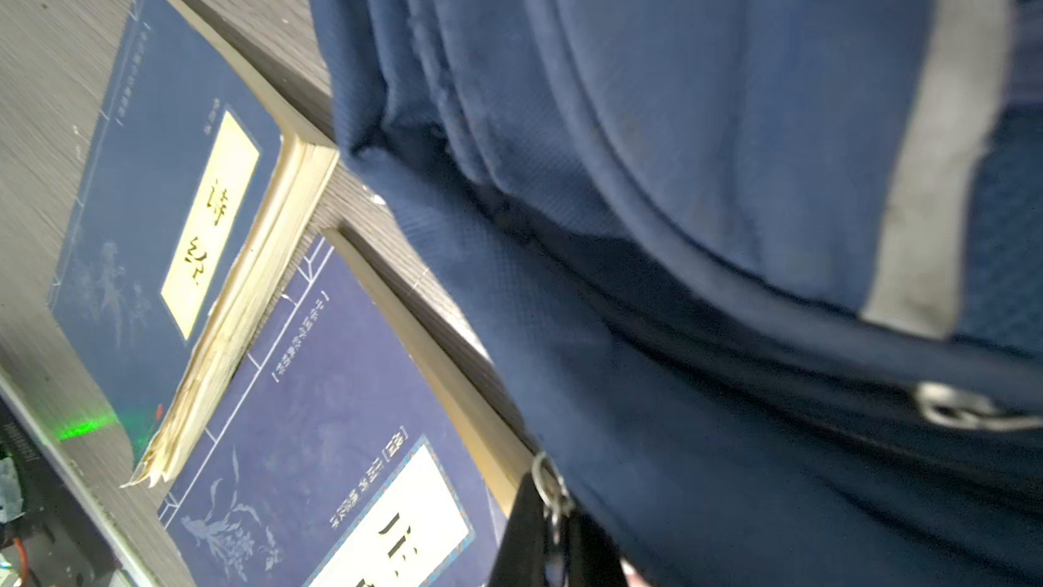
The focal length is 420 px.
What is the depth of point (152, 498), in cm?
23.7
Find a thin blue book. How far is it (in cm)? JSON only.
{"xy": [208, 167], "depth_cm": 17.6}
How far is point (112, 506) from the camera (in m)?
0.25
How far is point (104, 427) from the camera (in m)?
0.25
